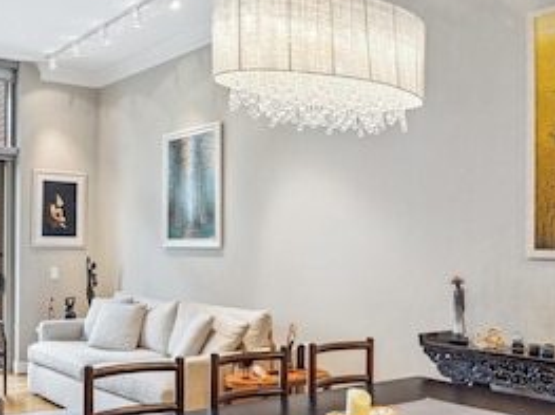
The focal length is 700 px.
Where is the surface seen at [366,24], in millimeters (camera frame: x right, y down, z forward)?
(310, -689, 2834)

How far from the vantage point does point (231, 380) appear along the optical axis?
4242mm

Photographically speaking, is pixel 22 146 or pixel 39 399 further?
pixel 22 146

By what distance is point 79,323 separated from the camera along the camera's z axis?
610 centimetres

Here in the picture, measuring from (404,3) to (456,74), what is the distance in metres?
0.62

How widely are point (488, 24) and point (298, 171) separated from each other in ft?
5.11

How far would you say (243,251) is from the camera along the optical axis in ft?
18.1

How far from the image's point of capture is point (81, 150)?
712cm

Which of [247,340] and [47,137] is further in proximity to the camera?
[47,137]

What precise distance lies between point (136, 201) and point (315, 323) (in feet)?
8.33

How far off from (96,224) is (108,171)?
22.5 inches

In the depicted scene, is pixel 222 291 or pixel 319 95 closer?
pixel 319 95

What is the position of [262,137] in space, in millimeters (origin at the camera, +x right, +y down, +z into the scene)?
(-136, -518, 5411)

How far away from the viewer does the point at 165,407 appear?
2.73m

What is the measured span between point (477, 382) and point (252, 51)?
207cm

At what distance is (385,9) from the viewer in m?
2.93

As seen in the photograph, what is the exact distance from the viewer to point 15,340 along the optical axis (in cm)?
658

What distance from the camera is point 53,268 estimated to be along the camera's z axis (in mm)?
6836

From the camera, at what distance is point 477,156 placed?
13.5ft

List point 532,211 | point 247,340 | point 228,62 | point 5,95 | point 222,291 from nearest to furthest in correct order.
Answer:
point 228,62, point 532,211, point 247,340, point 222,291, point 5,95

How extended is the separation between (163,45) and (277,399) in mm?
4098

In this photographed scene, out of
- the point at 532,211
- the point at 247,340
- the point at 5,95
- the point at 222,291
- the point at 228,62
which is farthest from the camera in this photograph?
the point at 5,95

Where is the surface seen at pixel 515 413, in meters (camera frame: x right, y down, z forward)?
(0.87, 0.79, 2.87)
